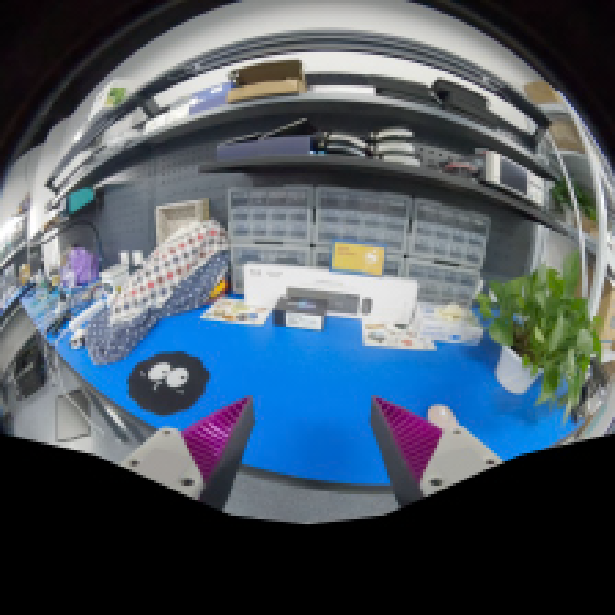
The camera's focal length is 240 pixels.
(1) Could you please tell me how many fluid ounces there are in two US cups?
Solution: 16 US fluid ounces
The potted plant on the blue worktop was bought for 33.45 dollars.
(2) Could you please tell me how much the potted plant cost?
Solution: 33.45 dollars
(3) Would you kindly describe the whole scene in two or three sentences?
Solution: The photo looks across a cluttered blue workbench, with two gripper fingers reaching in from the bottom. On the bench are a black mat with a cartoon face, a patterned cloth, a long white box, some smaller items and a green plant in a white pot. Behind it are clear storage drawers and dark shelves holding boxes and equipment.
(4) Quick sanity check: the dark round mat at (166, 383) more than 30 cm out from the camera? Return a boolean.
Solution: True
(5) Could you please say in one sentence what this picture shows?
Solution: A wide fisheye view shows a gripper with two purple-lined fingers in front of a blue worktop holding a potted plant, boxes, patterned cloth and a black mat with a cartoon face.
